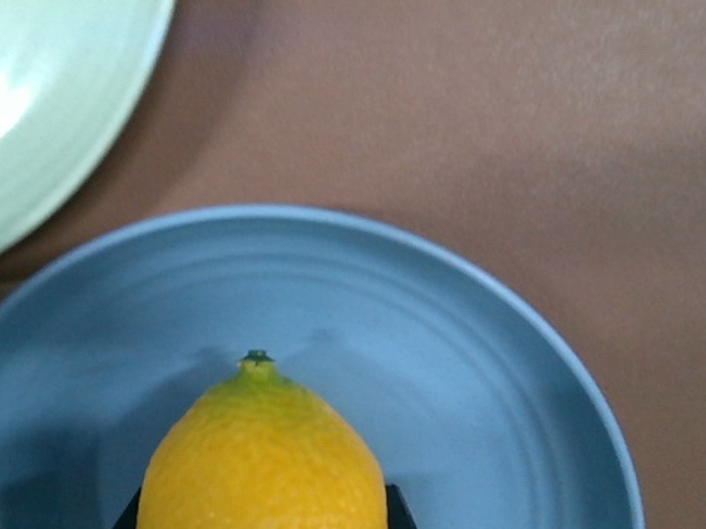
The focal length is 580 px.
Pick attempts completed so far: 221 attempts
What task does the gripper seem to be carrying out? It seems to be picking up or placing a piece of fruit at a plate.
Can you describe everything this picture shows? A yellow lemon with a greenish stem end sits over a blue plate, with dark gripper parts visible on either side of it. Part of a pale green dish shows in the upper left corner. Both dishes rest on a plain brown surface.
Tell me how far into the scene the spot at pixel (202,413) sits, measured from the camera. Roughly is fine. 12 centimeters
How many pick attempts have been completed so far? 221 attempts
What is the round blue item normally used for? Serving or holding food
